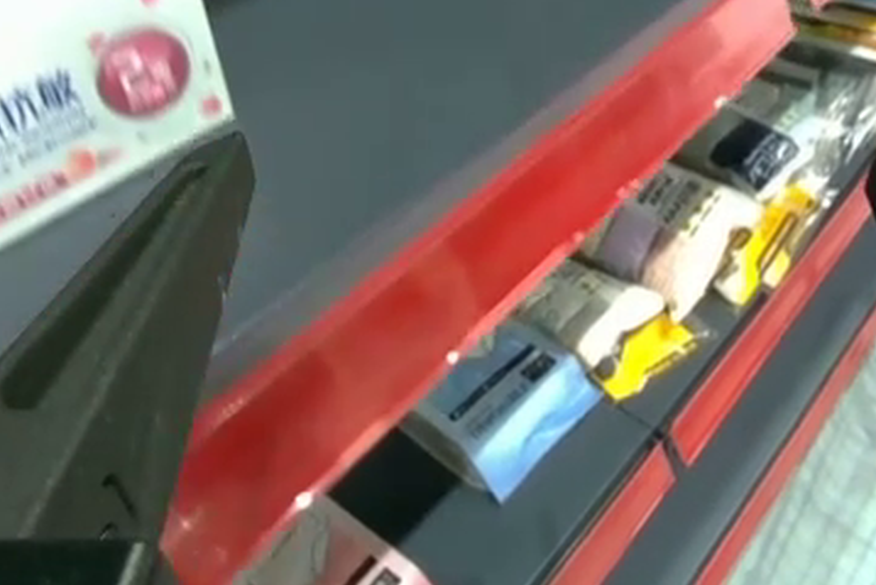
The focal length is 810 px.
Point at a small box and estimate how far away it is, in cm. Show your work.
Location: (515, 397)
Edge pixels: (448, 464), (562, 346)
Size in the image = √((562 − 448)² + (464 − 346)²) = 164 px
Real size ≈ 12.8 cm
Distance from the camera = focal length × real size ÷ size in the image = 810 × 12.8 ÷ 164 = 63.2 cm
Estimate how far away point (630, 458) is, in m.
0.636
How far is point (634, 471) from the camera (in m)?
0.631
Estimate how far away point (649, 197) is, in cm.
73.8
